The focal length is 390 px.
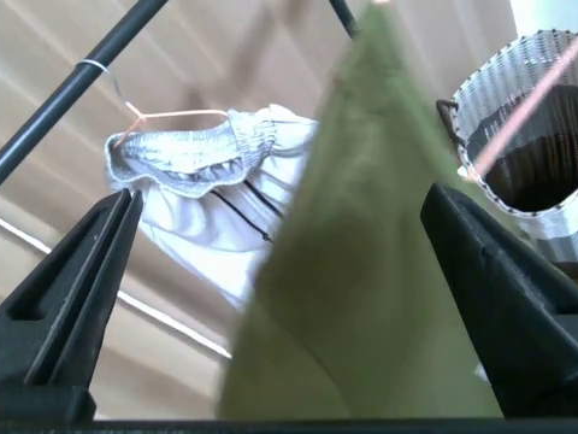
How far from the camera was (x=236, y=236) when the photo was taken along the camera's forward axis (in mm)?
634

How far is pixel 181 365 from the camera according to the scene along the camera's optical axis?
0.895 meters

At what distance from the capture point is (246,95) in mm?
804

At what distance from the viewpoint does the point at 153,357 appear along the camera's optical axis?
847mm

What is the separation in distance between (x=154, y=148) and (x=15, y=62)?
26.1cm

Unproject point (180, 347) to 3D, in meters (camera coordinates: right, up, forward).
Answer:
(-0.246, -0.294, 0.860)

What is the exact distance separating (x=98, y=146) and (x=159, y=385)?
0.567 m

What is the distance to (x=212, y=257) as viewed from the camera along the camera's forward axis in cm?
70.0

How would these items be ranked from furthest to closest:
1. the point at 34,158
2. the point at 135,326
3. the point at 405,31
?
the point at 405,31
the point at 135,326
the point at 34,158

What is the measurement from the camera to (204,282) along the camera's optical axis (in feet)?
2.839

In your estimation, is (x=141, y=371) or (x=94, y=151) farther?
(x=141, y=371)

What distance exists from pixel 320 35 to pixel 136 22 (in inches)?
20.14

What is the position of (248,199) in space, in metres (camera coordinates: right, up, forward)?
(-0.056, 0.024, 0.525)

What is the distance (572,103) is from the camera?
37.22 inches

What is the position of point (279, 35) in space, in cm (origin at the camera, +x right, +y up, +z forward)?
(-2.0, 36.8, 79.5)

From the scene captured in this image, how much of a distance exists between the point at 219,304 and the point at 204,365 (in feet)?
0.531

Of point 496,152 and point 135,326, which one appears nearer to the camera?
point 135,326

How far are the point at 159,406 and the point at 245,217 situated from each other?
582 mm

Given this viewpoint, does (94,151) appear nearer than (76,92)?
No

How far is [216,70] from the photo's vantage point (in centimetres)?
75.0

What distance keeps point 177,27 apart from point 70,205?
1.221 feet

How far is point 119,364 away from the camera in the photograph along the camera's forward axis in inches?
31.89

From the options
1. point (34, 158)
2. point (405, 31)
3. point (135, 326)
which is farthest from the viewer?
point (405, 31)
